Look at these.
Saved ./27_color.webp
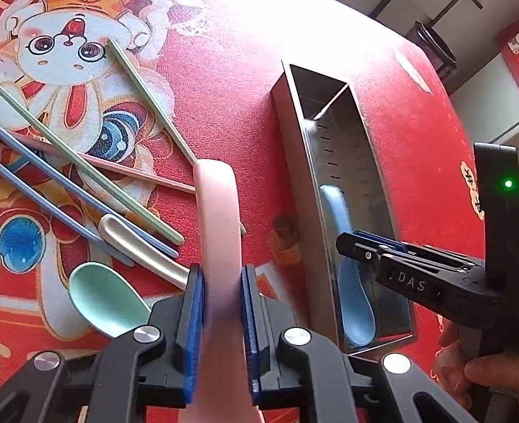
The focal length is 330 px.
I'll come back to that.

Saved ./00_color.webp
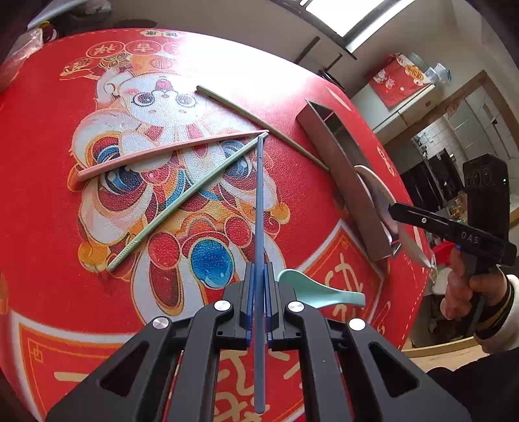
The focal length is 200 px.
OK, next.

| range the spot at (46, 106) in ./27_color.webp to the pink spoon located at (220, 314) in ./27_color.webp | 0.222 m. |
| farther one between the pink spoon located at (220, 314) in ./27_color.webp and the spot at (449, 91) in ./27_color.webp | The spot at (449, 91) in ./27_color.webp. |
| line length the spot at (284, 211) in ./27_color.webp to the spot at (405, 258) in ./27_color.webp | 0.119 m. |
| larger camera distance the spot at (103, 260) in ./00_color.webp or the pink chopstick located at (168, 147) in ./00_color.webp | The pink chopstick located at (168, 147) in ./00_color.webp. |
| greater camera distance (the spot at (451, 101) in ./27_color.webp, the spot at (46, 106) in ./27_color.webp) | The spot at (451, 101) in ./27_color.webp. |
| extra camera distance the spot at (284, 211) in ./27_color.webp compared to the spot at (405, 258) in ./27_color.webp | 0.087 m. |
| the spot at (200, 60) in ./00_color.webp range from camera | 0.261 m. |
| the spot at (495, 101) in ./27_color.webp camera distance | 1.419 m. |
